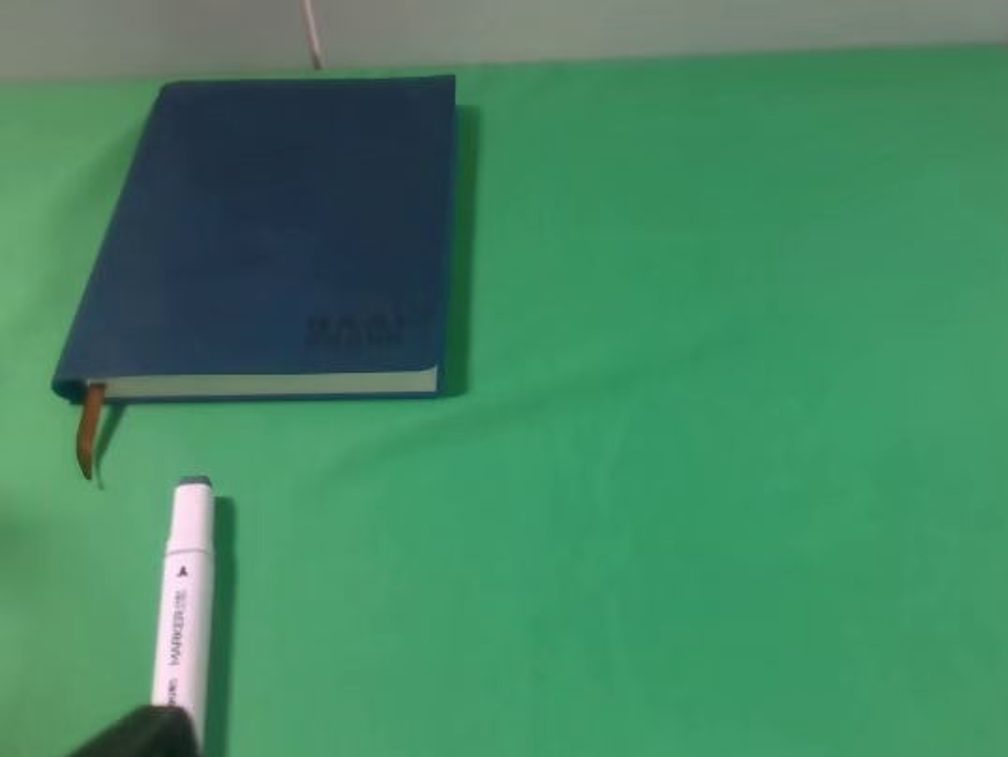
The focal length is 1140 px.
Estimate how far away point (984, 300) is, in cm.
53.2
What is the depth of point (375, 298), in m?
0.499
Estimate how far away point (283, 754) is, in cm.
38.1
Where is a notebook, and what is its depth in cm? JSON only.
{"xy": [272, 263], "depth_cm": 51.3}
